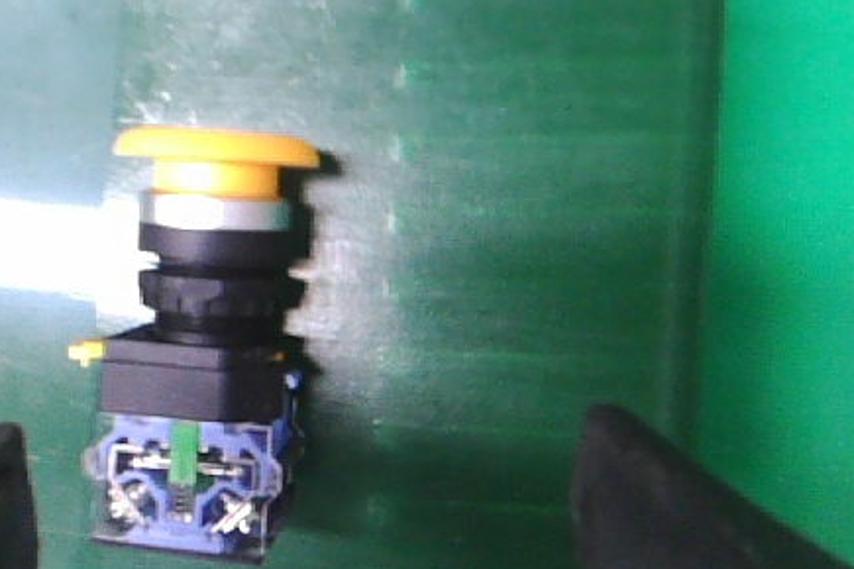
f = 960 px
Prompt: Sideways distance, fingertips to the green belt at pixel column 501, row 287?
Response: It's 3.8 centimeters right.

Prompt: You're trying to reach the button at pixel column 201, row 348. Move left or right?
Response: Left, as far as I can tell.

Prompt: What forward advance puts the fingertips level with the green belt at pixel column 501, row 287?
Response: Around 8.4 centimeters forward.

